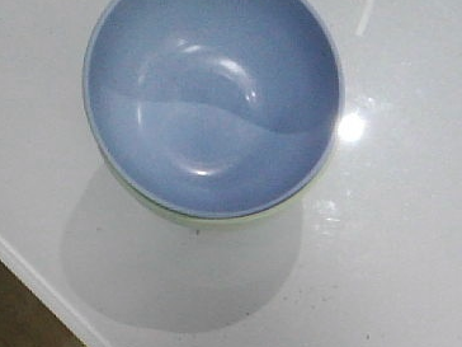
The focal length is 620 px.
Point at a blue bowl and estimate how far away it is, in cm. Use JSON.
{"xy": [213, 83], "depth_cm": 38.0}
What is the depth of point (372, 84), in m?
0.414
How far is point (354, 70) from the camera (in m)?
0.418
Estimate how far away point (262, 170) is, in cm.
36.3
